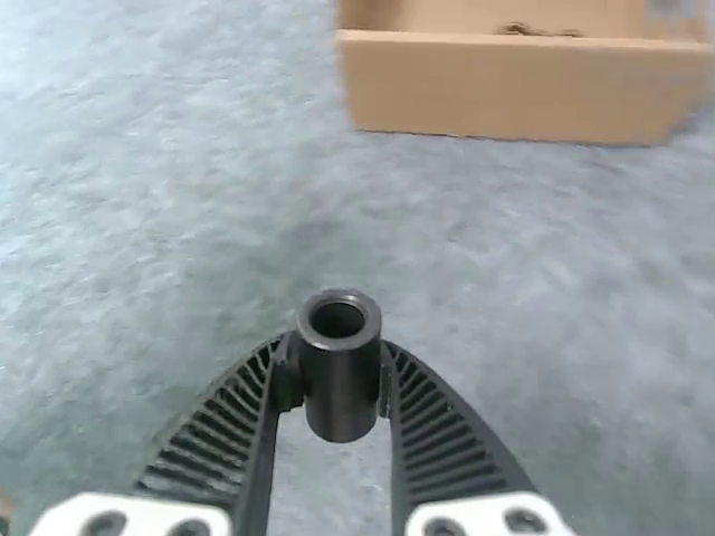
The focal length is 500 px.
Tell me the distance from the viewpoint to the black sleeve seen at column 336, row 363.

About 11.3 centimeters

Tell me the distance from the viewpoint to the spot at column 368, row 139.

About 32.0 centimeters

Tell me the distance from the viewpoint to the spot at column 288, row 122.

About 33.1 centimeters

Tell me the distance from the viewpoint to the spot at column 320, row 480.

About 22.1 centimeters

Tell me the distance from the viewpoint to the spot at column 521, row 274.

About 26.5 centimeters

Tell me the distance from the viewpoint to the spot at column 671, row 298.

About 25.4 centimeters

